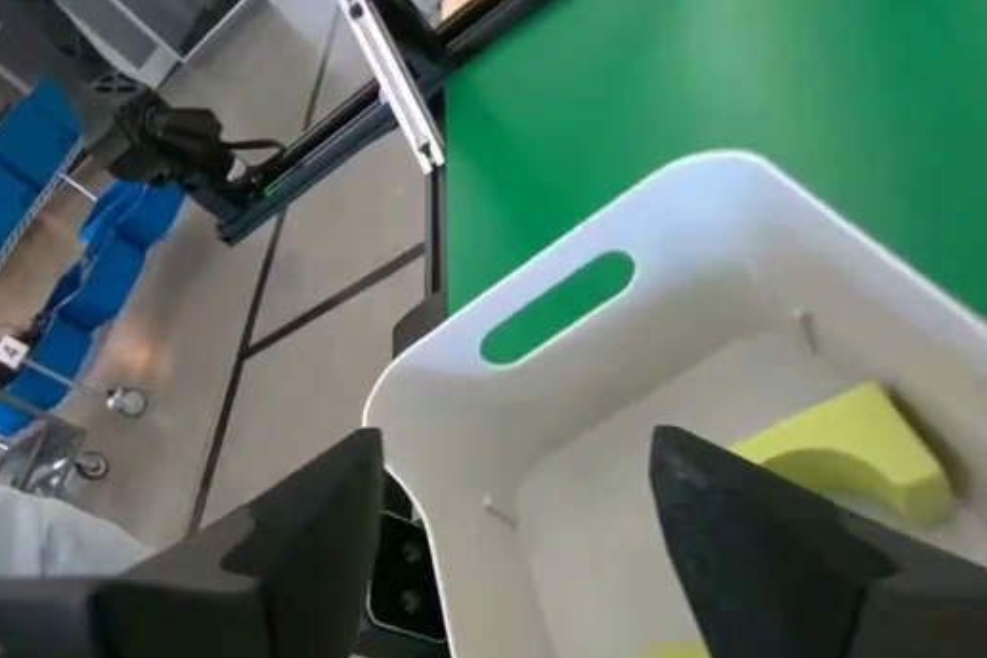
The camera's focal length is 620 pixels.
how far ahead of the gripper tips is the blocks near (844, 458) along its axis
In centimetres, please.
About 4.0 cm
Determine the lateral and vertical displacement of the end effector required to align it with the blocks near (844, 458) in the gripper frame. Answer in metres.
Right 0.089 m, down 0.026 m
